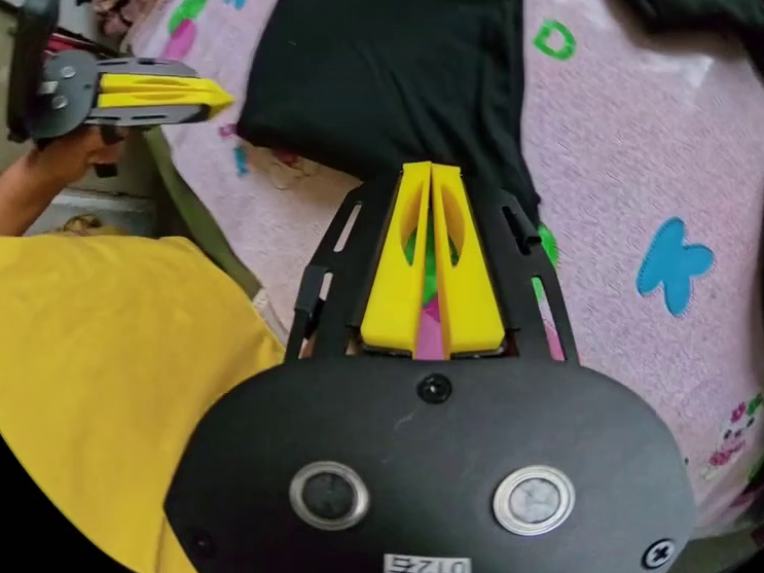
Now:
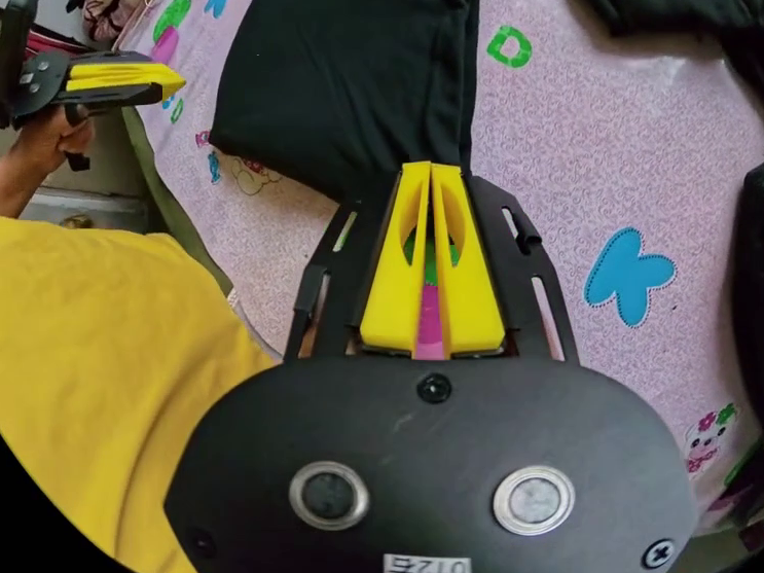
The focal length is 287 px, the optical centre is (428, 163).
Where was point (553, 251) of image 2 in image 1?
[606, 241]
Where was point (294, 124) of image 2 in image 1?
[337, 114]
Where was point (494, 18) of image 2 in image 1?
[536, 11]
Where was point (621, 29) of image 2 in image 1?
[657, 26]
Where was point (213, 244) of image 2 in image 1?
[239, 242]
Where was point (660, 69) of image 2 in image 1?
[694, 65]
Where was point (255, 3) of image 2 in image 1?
out of view
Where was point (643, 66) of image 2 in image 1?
[678, 62]
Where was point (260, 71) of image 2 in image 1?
[296, 60]
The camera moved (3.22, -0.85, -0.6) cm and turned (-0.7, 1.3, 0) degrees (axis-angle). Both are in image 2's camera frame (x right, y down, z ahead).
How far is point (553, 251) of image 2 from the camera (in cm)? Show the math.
Match in image 1: (606, 241)
Lens distortion: too large to triangulate
Estimated depth ≈ 18.2 cm
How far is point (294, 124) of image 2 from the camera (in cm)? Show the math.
Match in image 1: (337, 114)
Lens distortion: too large to triangulate
Estimated depth ≈ 20.8 cm
